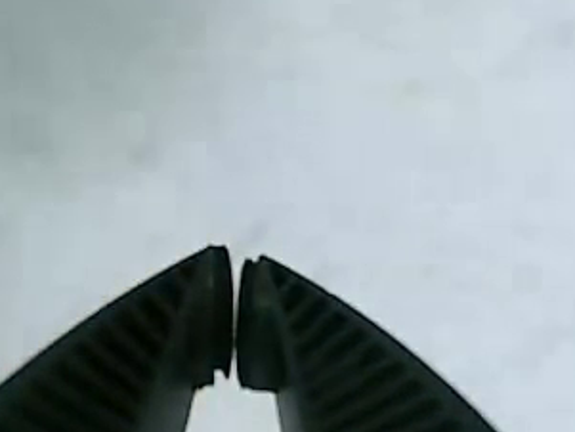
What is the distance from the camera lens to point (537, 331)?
0.206 meters

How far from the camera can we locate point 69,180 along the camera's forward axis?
0.601 feet

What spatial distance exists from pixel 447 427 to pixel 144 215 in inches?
4.07

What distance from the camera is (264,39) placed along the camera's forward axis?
0.191 metres

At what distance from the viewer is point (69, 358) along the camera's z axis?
0.109m

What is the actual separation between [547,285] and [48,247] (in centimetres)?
11.5

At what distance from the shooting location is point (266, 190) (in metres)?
0.192

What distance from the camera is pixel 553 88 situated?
0.205m

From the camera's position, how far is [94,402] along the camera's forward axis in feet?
0.335

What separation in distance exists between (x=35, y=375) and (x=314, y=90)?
10.6cm

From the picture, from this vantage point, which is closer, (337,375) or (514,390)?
(337,375)

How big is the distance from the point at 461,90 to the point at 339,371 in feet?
0.358

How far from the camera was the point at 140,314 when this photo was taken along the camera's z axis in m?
0.120

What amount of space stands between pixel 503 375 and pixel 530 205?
1.59 inches

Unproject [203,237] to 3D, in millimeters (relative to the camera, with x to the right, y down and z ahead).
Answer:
(-18, 5, 189)

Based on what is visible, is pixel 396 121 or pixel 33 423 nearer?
pixel 33 423

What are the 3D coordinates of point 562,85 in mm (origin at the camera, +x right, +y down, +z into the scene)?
(66, -31, 205)

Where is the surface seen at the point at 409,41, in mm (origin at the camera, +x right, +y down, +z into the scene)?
(28, -40, 197)

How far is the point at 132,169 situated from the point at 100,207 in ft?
0.035

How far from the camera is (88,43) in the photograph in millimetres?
183
